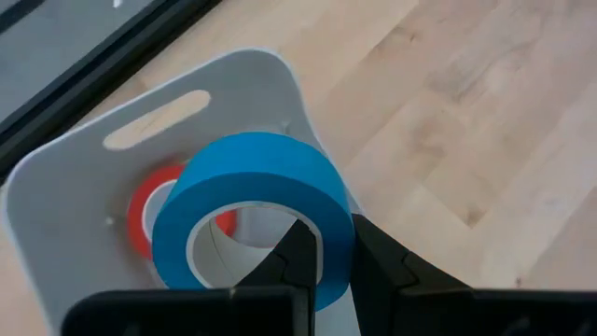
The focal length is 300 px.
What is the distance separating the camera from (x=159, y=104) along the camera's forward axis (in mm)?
145

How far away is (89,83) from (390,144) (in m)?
0.212

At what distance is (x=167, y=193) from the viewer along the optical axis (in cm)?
18.3

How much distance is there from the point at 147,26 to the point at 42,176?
0.134m

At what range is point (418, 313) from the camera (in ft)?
0.172

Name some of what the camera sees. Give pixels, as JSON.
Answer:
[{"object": "blue tape", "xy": [256, 210]}]

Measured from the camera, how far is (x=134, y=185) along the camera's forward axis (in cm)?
18.3

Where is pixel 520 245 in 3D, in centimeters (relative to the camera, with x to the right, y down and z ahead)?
(15.1, 5.2, 20.6)

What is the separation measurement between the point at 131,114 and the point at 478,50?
246mm

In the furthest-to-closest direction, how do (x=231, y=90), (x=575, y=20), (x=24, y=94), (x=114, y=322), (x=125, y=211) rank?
(x=575, y=20)
(x=24, y=94)
(x=125, y=211)
(x=231, y=90)
(x=114, y=322)

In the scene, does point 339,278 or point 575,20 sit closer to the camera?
point 339,278

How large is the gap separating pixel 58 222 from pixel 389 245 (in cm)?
14.4

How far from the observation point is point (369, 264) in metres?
0.077

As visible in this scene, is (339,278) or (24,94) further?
(24,94)

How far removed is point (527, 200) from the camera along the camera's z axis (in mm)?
213

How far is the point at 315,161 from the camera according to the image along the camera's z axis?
95 millimetres

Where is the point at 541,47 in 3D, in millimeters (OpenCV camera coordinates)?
(190, -98, 236)

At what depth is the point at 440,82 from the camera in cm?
22.8
